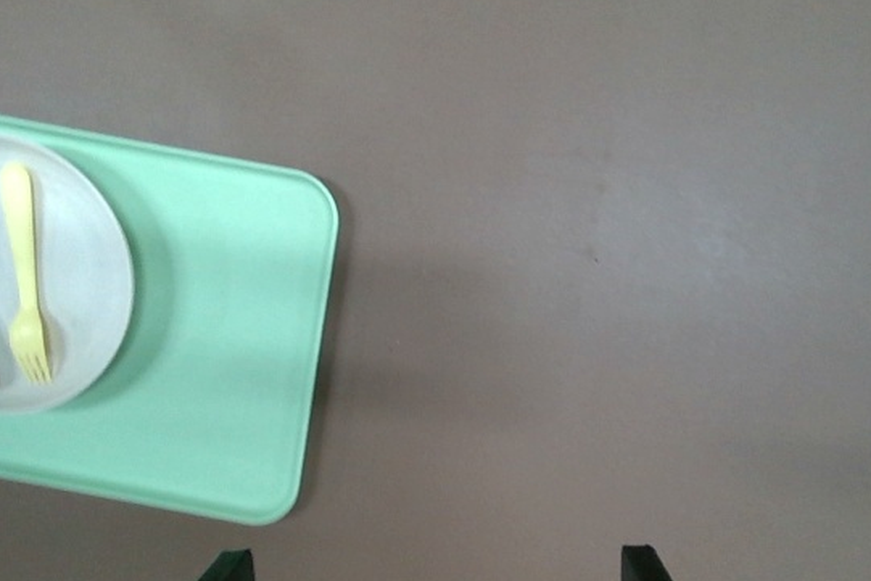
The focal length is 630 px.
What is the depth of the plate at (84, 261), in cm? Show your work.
Actual span ~ 18.8 cm
Edge pixels: (47, 150), (47, 407)
Apparent span = 407 - 150 = 257 px
Distance = focal length * actual span / apparent span = 630 * 18.8 / 257 = 46.1 cm
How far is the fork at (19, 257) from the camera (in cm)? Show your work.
Actual span ~ 16.0 cm
Edge pixels: (10, 163), (32, 381)
Apparent span = sqrt((32 - 10)**2 + (381 - 163)**2) = 219 px
Distance = focal length * actual span / apparent span = 630 * 16.0 / 219 = 46.0 cm
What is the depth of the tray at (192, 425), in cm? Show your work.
Actual span ~ 27.2 cm
Edge pixels: (94, 494), (159, 146)
Apparent span = sqrt((159 - 94)**2 + (494 - 146)**2) = 354 px
Distance = focal length * actual span / apparent span = 630 * 27.2 / 354 = 48.4 cm
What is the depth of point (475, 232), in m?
0.448
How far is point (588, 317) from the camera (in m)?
0.453
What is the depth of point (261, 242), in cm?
45.1
